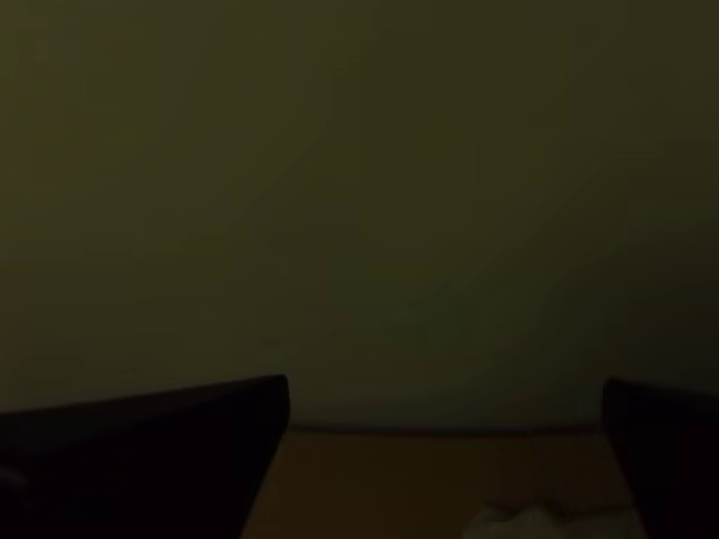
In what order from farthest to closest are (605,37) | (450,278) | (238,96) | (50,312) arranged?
(50,312) → (450,278) → (238,96) → (605,37)

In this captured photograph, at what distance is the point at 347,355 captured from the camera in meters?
0.437

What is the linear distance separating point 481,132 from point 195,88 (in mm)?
192

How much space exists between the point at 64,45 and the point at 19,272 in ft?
0.751

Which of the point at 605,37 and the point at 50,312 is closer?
the point at 605,37

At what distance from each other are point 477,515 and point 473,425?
0.339ft

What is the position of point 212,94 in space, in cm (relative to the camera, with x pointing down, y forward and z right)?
(-11.4, 33.4, -10.0)

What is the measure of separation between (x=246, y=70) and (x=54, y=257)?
0.828 feet

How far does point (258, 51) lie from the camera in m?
0.316

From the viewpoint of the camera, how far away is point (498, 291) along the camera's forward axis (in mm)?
389

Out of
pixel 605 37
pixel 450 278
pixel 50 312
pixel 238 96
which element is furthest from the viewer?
pixel 50 312

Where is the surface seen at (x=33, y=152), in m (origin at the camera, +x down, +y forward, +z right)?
(-0.091, 0.371, -0.271)

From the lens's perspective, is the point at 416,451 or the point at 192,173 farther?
the point at 416,451

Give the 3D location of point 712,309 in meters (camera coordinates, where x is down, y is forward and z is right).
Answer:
(0.036, 0.376, 0.291)

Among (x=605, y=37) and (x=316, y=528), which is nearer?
(x=605, y=37)

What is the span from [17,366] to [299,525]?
0.379m

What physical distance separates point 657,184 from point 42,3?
18.39 inches

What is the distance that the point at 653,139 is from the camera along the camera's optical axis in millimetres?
313

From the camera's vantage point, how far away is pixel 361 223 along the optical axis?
14.62 inches

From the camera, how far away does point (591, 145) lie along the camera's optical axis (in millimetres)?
321

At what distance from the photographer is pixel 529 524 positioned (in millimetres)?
350

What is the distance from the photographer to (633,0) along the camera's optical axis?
0.875 ft

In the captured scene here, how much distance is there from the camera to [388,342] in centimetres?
42.4
